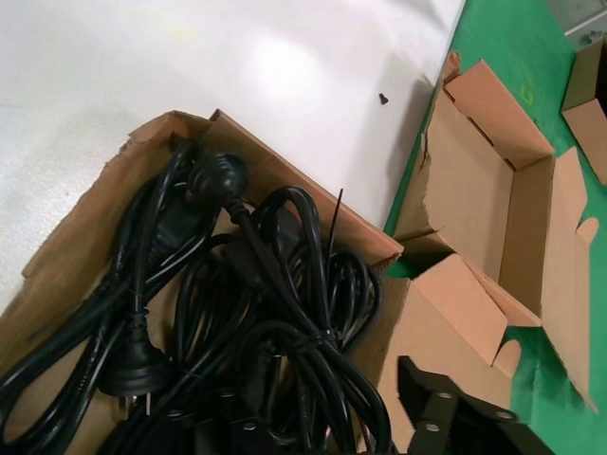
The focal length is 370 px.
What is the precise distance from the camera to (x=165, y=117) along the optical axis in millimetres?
218

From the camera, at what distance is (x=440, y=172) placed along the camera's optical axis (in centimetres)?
42.5

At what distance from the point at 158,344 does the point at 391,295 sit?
6.96 inches

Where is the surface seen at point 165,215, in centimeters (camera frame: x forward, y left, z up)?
(22.3, 8.4, 0.8)

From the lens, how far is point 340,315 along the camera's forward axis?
10.09 inches

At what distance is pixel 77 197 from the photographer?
0.224 meters

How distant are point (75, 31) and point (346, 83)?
0.239 meters

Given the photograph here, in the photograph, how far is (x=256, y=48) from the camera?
32.8cm

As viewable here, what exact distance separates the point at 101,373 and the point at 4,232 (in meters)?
0.095

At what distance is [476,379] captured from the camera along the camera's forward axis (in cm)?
37.4

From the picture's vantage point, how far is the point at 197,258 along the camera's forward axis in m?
0.235

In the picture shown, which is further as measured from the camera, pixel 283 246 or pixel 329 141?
pixel 329 141

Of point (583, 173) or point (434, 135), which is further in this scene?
point (583, 173)

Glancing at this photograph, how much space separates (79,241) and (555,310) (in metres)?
0.491

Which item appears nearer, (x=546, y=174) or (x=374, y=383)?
(x=374, y=383)

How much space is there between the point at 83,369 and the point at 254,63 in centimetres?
26.4

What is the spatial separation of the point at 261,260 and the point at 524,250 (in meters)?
0.377

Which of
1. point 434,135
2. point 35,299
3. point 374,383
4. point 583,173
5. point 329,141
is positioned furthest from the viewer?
point 583,173

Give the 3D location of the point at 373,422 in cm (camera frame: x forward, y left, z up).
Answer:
(18.3, -3.4, -9.5)

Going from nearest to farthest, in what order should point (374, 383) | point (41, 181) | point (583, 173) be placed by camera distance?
1. point (41, 181)
2. point (374, 383)
3. point (583, 173)

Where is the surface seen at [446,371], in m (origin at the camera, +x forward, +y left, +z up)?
(0.340, -0.130, -0.130)

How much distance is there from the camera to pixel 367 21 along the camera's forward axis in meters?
0.423

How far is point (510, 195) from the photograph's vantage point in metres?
0.505
